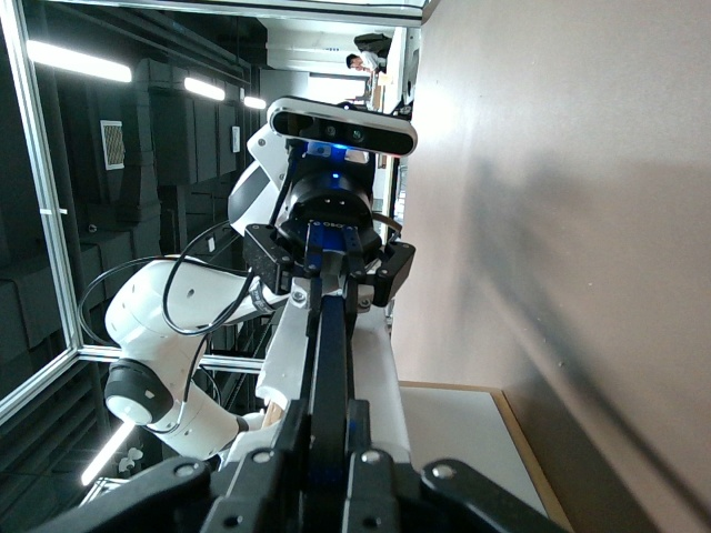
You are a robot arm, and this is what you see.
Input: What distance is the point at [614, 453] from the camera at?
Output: 9.0 inches
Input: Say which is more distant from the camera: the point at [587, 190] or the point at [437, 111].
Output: the point at [437, 111]
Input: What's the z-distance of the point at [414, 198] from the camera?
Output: 45.7 inches
